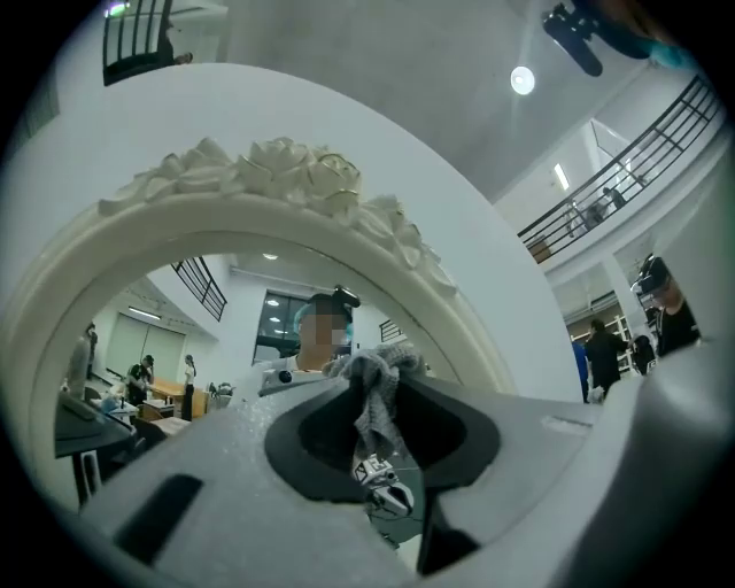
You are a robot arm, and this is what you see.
point (227, 311) z-depth (metres) ... 4.29
distance from camera to the cloth located at (374, 402) (metres) ... 0.10
point (376, 424) to point (211, 284) straight line (metres) ... 5.25
